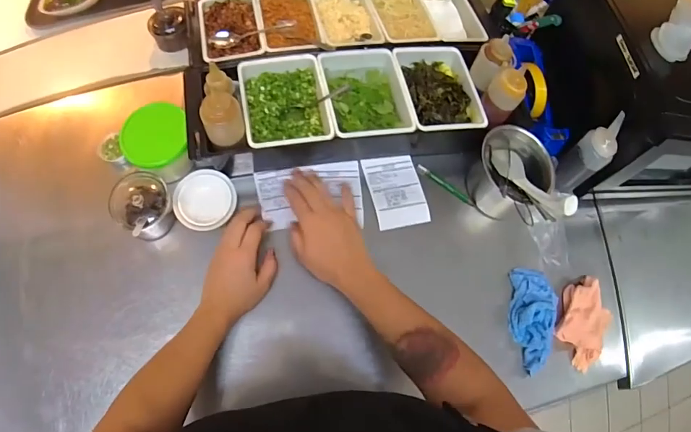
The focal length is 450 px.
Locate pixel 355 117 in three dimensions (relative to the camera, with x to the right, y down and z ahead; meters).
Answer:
(0.018, -0.137, 0.620)

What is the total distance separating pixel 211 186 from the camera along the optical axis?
587mm

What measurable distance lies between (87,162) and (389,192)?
465 millimetres

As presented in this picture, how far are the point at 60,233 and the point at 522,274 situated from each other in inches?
27.21

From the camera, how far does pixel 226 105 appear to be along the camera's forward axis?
0.50 m

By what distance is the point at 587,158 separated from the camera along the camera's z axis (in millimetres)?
574

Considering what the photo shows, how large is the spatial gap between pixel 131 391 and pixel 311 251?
0.886ft

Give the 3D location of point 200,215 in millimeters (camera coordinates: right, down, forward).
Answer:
(-194, -2, 578)

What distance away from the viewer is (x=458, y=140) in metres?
0.69

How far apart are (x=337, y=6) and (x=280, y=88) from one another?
0.18m

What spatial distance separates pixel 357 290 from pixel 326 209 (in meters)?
0.11

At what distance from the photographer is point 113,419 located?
0.32m

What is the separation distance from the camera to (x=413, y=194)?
652 mm

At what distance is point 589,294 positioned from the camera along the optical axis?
23.79 inches

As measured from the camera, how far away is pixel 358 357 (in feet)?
1.93

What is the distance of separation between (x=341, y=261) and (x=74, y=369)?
0.40 meters

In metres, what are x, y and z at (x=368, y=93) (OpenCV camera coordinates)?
(0.040, -0.179, 0.643)

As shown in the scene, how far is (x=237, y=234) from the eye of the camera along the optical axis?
55.0 cm
